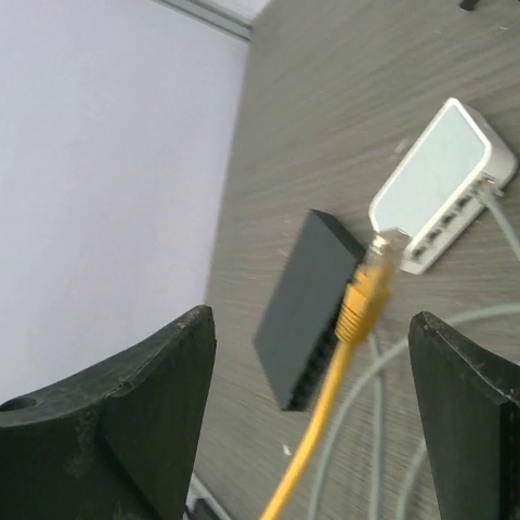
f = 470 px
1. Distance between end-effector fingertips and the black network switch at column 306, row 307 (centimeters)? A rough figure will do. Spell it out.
twenty-six centimetres
